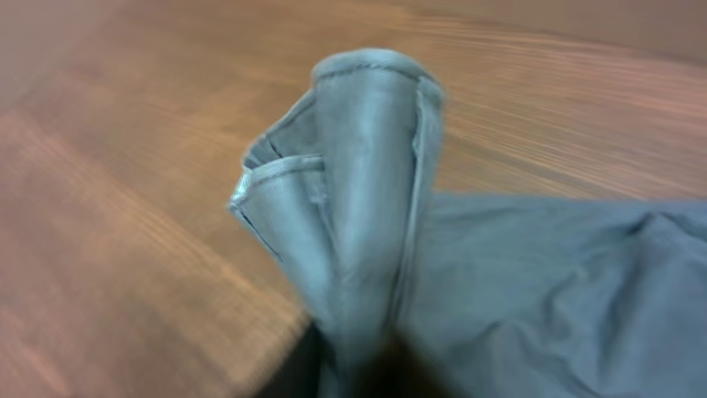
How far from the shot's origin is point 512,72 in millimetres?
369

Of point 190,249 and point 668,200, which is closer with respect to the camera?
point 668,200

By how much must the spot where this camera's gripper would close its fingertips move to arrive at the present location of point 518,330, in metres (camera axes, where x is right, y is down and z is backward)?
(0.118, 0.058, -0.154)

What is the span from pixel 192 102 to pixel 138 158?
0.319 feet

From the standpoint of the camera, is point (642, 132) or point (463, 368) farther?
point (642, 132)

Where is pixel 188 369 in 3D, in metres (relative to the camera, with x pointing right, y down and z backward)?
(-0.135, 0.144, -0.297)

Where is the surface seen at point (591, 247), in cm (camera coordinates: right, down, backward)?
(17.9, 3.7, -26.4)

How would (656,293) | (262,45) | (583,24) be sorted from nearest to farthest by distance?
(656,293) < (583,24) < (262,45)

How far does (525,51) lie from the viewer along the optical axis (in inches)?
14.88

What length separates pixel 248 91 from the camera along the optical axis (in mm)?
448

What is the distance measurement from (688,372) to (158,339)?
389 millimetres

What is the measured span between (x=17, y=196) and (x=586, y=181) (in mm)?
641

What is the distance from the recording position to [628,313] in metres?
0.23

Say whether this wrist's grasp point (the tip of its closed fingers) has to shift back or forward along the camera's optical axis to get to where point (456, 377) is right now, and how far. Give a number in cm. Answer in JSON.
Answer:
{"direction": "forward", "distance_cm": 15.2}

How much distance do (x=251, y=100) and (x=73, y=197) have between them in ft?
0.80

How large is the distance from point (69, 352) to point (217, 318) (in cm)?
15.0

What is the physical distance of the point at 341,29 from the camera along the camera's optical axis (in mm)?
464

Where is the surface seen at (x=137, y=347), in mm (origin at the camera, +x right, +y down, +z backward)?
(-189, 134, -316)

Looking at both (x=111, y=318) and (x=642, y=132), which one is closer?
(x=642, y=132)

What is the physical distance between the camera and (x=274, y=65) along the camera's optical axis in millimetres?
461

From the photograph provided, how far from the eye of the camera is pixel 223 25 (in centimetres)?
53.2

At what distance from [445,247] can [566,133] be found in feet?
0.52

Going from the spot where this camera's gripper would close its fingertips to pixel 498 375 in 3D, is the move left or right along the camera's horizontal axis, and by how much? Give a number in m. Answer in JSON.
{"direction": "right", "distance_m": 0.101}

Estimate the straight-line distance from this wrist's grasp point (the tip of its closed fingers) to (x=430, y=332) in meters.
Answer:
0.19

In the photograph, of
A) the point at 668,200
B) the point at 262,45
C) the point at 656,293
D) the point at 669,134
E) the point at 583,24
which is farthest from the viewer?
the point at 262,45

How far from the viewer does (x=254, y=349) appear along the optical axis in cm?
29.2

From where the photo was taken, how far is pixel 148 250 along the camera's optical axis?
36.4cm
